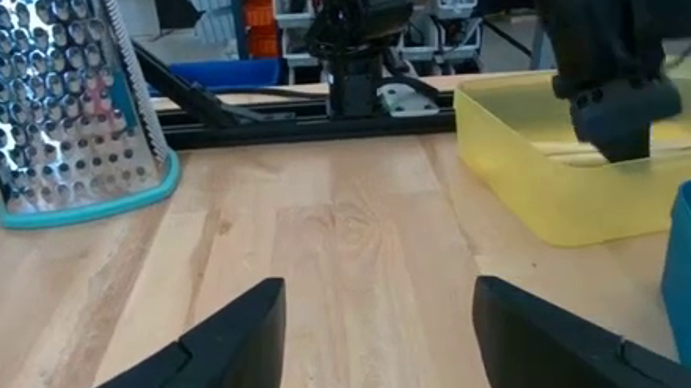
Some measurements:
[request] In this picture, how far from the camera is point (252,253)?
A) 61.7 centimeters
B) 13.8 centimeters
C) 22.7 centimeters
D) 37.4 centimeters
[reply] D
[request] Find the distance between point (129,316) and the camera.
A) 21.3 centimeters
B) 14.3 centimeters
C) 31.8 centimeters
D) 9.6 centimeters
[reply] C
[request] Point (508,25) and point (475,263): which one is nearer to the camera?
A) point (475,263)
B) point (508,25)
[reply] A
